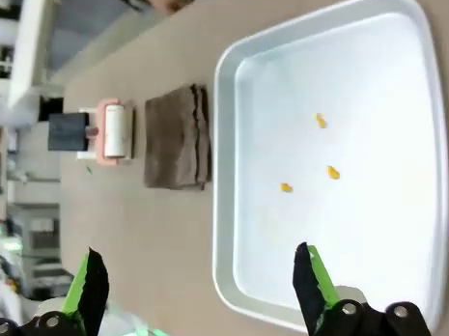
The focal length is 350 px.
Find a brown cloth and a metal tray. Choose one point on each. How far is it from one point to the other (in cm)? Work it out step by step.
Brown cloth: at (178, 153), depth: about 57.6 cm
Metal tray: at (353, 62), depth: about 34.7 cm
Difference in the image plane: about 21.9 cm
Depth difference = 57.6 - 34.7 = 22.9 cm
Distance = sqrt(difference in the image plane^2 + depth difference^2) = sqrt(21.9^2 + 22.9^2) = 31.7 cm
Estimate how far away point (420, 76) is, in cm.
28.4
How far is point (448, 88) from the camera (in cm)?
26.2
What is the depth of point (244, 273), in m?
0.45
